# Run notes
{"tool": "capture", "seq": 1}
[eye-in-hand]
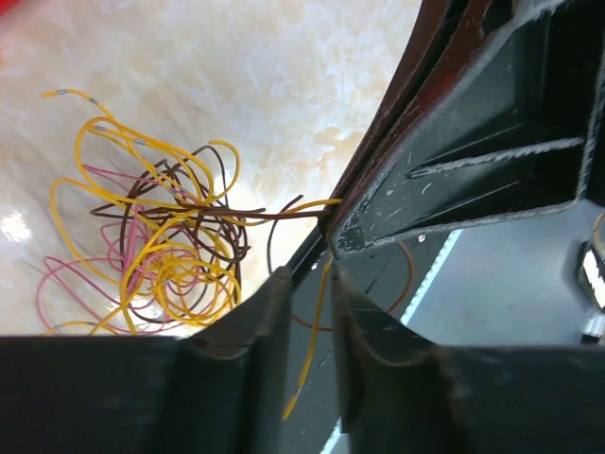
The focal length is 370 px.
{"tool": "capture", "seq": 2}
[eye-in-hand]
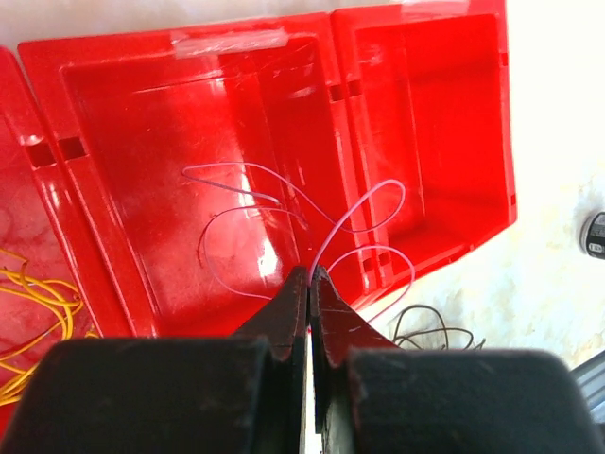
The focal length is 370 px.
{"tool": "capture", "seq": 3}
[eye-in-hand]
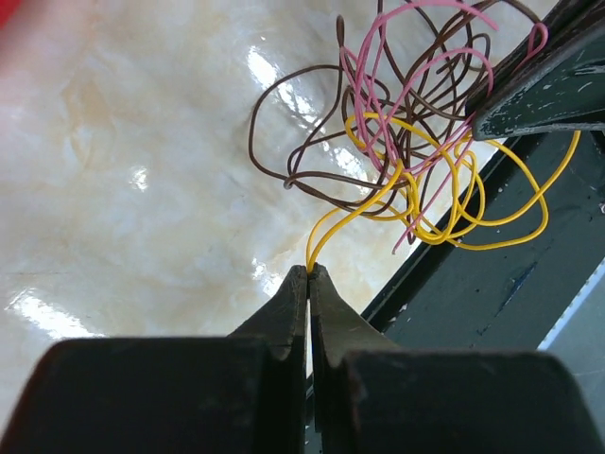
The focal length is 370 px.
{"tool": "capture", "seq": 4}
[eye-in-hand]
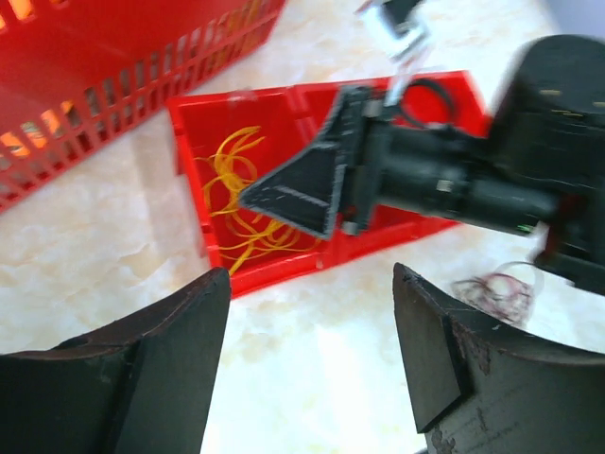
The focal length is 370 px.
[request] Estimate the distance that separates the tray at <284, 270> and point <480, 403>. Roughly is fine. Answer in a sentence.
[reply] In the real scene, the tray at <284, 270> and point <480, 403> are separated by 0.28 meters, point to point.
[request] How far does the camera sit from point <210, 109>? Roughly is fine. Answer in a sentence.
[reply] The camera sees point <210, 109> at a depth of 0.33 meters.
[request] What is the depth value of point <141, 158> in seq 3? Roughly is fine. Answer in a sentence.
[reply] Looking through the camera, point <141, 158> in seq 3 is about 0.17 meters away.
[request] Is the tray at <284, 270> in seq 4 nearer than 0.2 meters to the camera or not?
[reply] No
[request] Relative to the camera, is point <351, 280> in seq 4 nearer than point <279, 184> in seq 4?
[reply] No
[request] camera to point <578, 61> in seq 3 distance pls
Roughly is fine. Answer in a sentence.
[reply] From the lens, point <578, 61> in seq 3 is about 0.12 meters away.
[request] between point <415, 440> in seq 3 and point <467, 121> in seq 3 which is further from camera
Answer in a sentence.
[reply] In terms of distance to the camera, between point <415, 440> in seq 3 and point <467, 121> in seq 3 the larger belongs to point <467, 121> in seq 3.
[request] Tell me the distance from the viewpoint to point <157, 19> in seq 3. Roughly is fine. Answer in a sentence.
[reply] The z-distance from the camera to point <157, 19> in seq 3 is 0.16 meters.
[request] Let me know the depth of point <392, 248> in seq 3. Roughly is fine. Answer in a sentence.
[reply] From the look of it, point <392, 248> in seq 3 is 0.22 meters from the camera.
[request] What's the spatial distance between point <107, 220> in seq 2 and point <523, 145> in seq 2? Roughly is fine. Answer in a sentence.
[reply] The Euclidean distance from point <107, 220> in seq 2 to point <523, 145> in seq 2 measures 0.37 meters.
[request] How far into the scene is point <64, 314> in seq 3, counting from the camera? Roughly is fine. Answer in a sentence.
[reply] Looking through the camera, point <64, 314> in seq 3 is about 0.17 meters away.
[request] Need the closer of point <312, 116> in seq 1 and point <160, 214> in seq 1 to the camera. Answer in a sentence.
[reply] From the camera's viewpoint, the closer of point <312, 116> in seq 1 and point <160, 214> in seq 1 is point <160, 214> in seq 1.
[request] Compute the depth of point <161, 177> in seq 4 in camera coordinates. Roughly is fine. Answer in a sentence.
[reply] Seen from the camera, point <161, 177> in seq 4 lies at a depth of 0.38 meters.
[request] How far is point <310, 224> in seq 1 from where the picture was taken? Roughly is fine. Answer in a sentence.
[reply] The z-distance from the camera to point <310, 224> in seq 1 is 0.30 meters.
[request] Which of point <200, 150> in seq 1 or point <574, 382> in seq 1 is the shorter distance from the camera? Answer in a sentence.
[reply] For point <200, 150> in seq 1 versus point <574, 382> in seq 1, closer to the camera is point <574, 382> in seq 1.
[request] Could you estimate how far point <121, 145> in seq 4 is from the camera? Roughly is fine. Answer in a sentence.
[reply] The distance from the camera to point <121, 145> in seq 4 is 0.37 meters.
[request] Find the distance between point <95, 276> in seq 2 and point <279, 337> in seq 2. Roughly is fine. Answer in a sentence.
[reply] The straight-line distance between point <95, 276> in seq 2 and point <279, 337> in seq 2 is 0.10 meters.
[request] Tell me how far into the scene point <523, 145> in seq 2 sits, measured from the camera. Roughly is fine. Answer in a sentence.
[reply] The z-distance from the camera to point <523, 145> in seq 2 is 0.36 meters.
